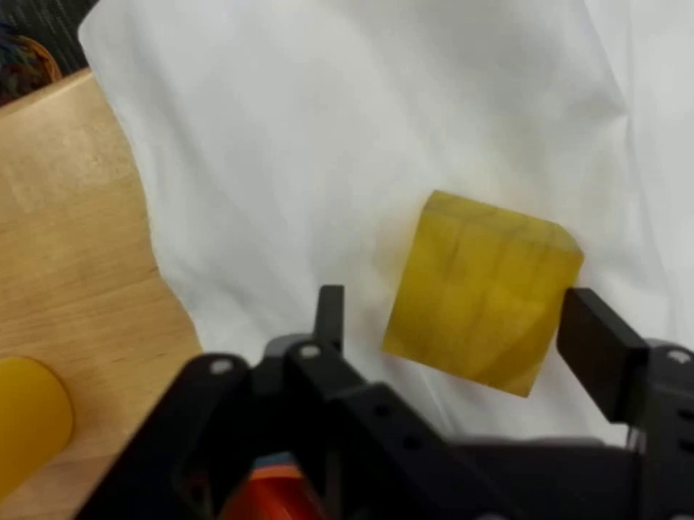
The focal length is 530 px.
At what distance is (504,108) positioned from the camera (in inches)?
7.73

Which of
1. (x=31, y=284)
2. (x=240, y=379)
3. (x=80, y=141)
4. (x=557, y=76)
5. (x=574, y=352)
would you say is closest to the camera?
(x=240, y=379)

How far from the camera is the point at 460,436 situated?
223mm

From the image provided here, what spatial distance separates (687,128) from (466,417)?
138 millimetres

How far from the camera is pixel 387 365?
224 millimetres

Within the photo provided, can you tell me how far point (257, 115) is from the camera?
217 millimetres

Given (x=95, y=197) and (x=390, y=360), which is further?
(x=95, y=197)

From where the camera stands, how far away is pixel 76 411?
0.282 meters

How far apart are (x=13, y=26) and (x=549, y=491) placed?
1651mm

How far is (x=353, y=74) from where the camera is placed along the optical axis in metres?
0.207

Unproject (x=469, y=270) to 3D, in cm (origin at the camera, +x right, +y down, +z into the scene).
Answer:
(3.7, 0.3, 16.1)

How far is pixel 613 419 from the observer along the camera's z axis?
133mm

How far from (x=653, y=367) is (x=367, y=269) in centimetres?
12.2

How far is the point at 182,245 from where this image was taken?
0.235 metres

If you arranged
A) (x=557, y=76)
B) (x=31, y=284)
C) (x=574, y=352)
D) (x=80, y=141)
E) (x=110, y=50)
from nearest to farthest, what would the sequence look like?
(x=574, y=352) → (x=557, y=76) → (x=110, y=50) → (x=80, y=141) → (x=31, y=284)

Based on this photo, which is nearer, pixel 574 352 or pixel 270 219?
pixel 574 352

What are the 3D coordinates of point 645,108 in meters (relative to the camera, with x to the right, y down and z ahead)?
(0.106, -0.054, 0.187)

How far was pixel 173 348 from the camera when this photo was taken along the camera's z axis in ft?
0.848

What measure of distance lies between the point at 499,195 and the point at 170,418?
0.149m

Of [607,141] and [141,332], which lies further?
[141,332]

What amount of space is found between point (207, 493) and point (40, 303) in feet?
0.743

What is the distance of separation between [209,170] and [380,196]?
7.4 centimetres

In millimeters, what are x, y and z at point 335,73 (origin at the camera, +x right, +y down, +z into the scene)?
(-5, -73, 208)
